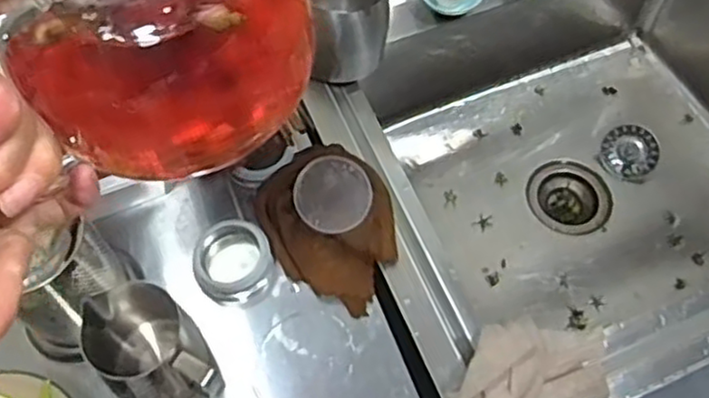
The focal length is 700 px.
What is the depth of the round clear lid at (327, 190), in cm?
71.0
